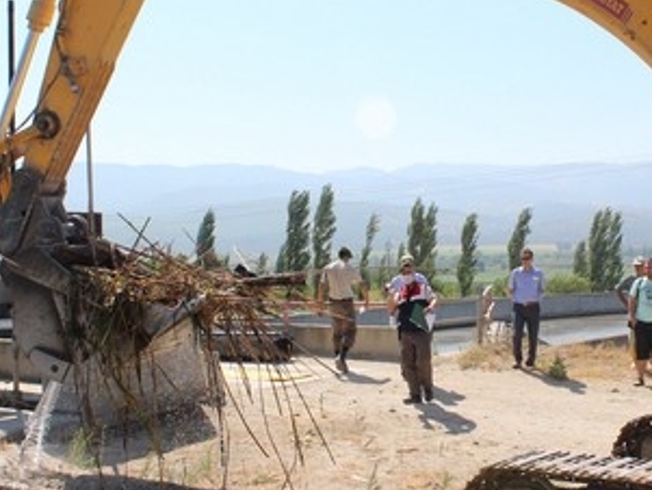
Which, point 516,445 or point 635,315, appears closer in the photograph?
point 516,445

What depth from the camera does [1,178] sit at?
734cm

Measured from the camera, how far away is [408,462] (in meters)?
9.06

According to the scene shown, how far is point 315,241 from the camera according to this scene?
161ft

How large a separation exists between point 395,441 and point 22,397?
4.41 metres

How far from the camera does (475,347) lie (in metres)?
15.8

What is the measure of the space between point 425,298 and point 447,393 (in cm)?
122

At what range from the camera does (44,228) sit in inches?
276

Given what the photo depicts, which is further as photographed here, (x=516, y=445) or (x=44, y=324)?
(x=516, y=445)

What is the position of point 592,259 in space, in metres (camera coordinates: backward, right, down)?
(-50.41, 11.76, 0.62)

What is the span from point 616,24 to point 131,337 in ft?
11.1

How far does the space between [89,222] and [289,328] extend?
1.37m

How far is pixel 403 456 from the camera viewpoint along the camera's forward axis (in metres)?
9.31

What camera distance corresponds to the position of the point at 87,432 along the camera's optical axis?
7.98 m

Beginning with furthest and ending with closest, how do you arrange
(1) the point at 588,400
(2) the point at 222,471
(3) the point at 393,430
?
(1) the point at 588,400 > (3) the point at 393,430 > (2) the point at 222,471

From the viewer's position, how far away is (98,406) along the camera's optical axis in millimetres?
9418

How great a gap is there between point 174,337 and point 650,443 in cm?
336

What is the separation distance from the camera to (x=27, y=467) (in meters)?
7.53

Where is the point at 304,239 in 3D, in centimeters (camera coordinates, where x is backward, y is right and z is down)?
(-4956, -90, -23)

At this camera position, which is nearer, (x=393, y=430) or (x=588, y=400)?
(x=393, y=430)

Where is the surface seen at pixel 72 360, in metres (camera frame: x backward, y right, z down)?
(-6.79, -1.45, 0.67)

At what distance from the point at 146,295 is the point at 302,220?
42.9 metres

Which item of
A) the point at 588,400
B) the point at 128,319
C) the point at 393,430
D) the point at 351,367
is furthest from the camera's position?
the point at 351,367
